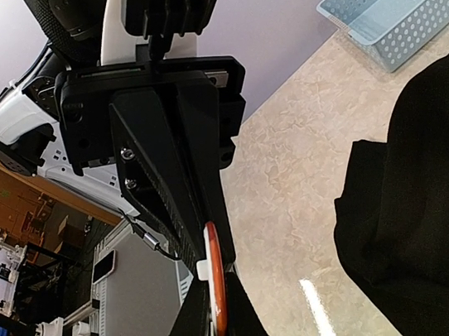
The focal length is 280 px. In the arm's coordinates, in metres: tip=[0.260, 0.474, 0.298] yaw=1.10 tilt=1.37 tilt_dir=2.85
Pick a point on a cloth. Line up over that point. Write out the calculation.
Cloth: pixel (403, 232)
Where the gripper would land: (381, 323)
Error right in the picture ≈ 0.062 m
Error up in the picture ≈ 0.073 m
Picture right, in the arm's axes = (cos(yaw), sin(yaw)) = (cos(1.10), sin(1.10)) = (0.454, 0.891)
Picture up, in the arm's axes = (-sin(yaw), cos(yaw)) = (-0.891, 0.454)
Move = error right * picture right + error up * picture up = 0.062 * (0.454, 0.891) + 0.073 * (-0.891, 0.454) = (-0.037, 0.088) m
Goal = tip + move = (0.260, 0.474) + (-0.037, 0.088) = (0.223, 0.562) m
Length of the move = sqrt((-0.037)^2 + 0.088^2) = 0.095 m
Lined up before the move (within 0.02 m)? 0.095 >= 0.02, so no
